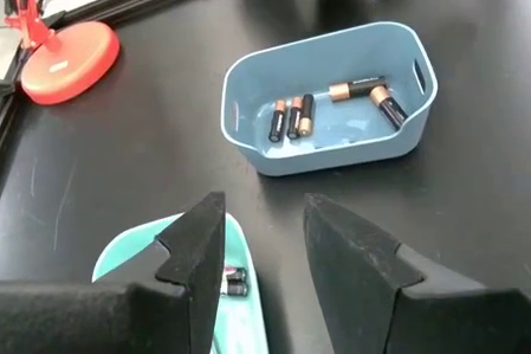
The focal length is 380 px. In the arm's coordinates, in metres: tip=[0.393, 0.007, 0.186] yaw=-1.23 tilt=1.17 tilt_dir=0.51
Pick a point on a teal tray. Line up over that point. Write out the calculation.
Teal tray: pixel (246, 319)
Going straight down, the gripper lands: below the image
Error right in the image ~ -0.065 m
Error up in the image ~ 0.037 m
Image right, in the arm's axes = (cos(yaw), sin(yaw)) = (cos(-1.23), sin(-1.23)) = (0.334, -0.942)
Image up, in the arm's axes = (-sin(yaw), cos(yaw)) = (0.942, 0.334)
Move = error right * image right + error up * image up = -0.065 * (0.334, -0.942) + 0.037 * (0.942, 0.334) = (0.013, 0.074) m
Target = tip + move = (0.393, 0.007) + (0.013, 0.074) = (0.406, 0.081) m
Distance to move = sqrt(0.013**2 + 0.074**2) = 0.075 m
Lined up before the move (within 0.02 m)? 0.075 >= 0.02, so no
